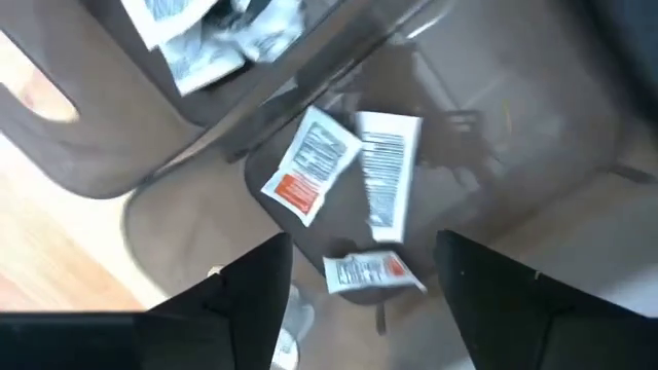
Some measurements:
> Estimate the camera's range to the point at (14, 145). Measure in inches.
About 4.3 in from the camera.
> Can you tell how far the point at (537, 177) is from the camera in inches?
Approximately 6.6 in.
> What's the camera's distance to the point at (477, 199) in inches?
I'd estimate 6.9 in.
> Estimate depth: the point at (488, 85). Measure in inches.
Depth: 6.2 in.
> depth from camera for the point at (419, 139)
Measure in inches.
Roughly 6.7 in.
